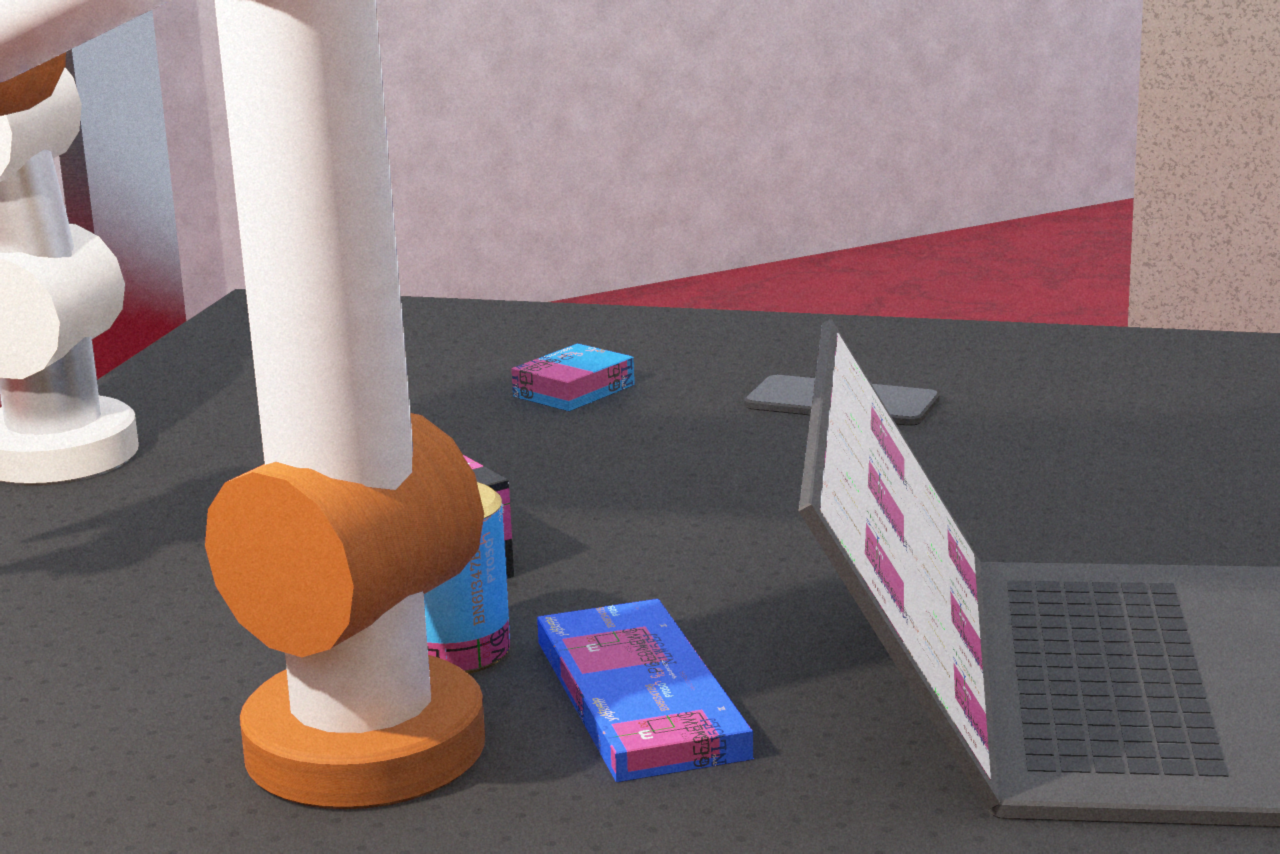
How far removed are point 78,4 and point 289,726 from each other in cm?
42.5

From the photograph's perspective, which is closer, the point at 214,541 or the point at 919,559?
the point at 214,541

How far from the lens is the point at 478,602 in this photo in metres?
1.362

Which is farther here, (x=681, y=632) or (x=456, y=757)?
(x=681, y=632)

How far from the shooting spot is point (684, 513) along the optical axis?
1.624 meters

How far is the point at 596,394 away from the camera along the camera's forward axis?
187.5cm

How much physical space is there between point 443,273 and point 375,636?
124.56 inches

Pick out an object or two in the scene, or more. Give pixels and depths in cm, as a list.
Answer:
- laptop [1049,642]: 136.5 cm

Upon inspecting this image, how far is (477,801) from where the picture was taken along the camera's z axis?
1.225m

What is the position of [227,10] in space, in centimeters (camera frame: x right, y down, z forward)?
(-21.4, -21.6, 110.9)

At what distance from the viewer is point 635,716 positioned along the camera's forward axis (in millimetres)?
1273

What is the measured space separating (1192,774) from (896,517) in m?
0.234

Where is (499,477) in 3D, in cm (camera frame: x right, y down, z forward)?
(-9.9, 3.5, 150.0)

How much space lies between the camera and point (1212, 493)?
162.7 cm

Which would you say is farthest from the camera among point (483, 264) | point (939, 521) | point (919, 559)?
point (483, 264)

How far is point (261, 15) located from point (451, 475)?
11.37 inches

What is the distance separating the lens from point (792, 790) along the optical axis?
1.225 meters

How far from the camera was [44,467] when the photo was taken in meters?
1.716
